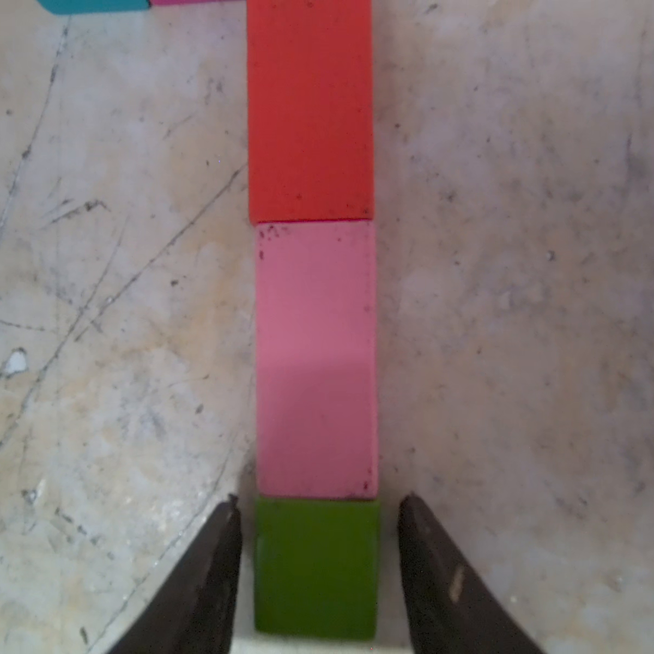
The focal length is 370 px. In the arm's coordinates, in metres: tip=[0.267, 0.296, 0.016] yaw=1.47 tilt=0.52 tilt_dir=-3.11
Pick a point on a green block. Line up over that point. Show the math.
Green block: at (317, 539)
Where the gripper would land: (315, 532)
Offset right in the image ≈ 0.001 m
Offset up in the image ≈ 0.003 m
Image right, in the arm's axes = (cos(yaw), sin(yaw)) = (cos(1.47), sin(1.47)) = (0.101, 0.995)
Image up, in the arm's axes = (-sin(yaw), cos(yaw)) = (-0.995, 0.101)
Move = offset right × image right + offset up × image up = 0.001 × (0.101, 0.995) + 0.003 × (-0.995, 0.101) = (-0.003, 0.001) m
Goal = tip + move = (0.267, 0.296) + (-0.003, 0.001) = (0.264, 0.297) m
Distance to move = √((-0.003)² + 0.001²) = 0.003 m
Lined up before the move (within 0.02 m)? 0.003 < 0.02, so yes
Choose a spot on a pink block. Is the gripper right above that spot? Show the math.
Pink block: at (317, 260)
Where the gripper would land: (315, 532)
Offset right in the image ≈ 0.001 m
Offset up in the image ≈ 0.063 m
Image right, in the arm's axes = (cos(yaw), sin(yaw)) = (cos(1.47), sin(1.47)) = (0.101, 0.995)
Image up, in the arm's axes = (-sin(yaw), cos(yaw)) = (-0.995, 0.101)
Move = offset right × image right + offset up × image up = 0.001 × (0.101, 0.995) + 0.063 × (-0.995, 0.101) = (-0.063, 0.007) m
Goal = tip + move = (0.267, 0.296) + (-0.063, 0.007) = (0.204, 0.303) m
Distance to move = √((-0.063)² + 0.007²) = 0.063 m
Lined up (within 0.02 m)? 0.063 ≥ 0.02, so no
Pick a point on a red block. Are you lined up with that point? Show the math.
Red block: at (309, 53)
Where the gripper would land: (315, 532)
Offset right in the image ≈ -0.001 m
Offset up in the image ≈ 0.108 m
Image right, in the arm's axes = (cos(yaw), sin(yaw)) = (cos(1.47), sin(1.47)) = (0.101, 0.995)
Image up, in the arm's axes = (-sin(yaw), cos(yaw)) = (-0.995, 0.101)
Move = offset right × image right + offset up × image up = -0.001 × (0.101, 0.995) + 0.108 × (-0.995, 0.101) = (-0.108, 0.010) m
Goal = tip + move = (0.267, 0.296) + (-0.108, 0.010) = (0.159, 0.306) m
Distance to move = √((-0.108)² + 0.010²) = 0.108 m
Lined up (within 0.02 m)? 0.108 ≥ 0.02, so no
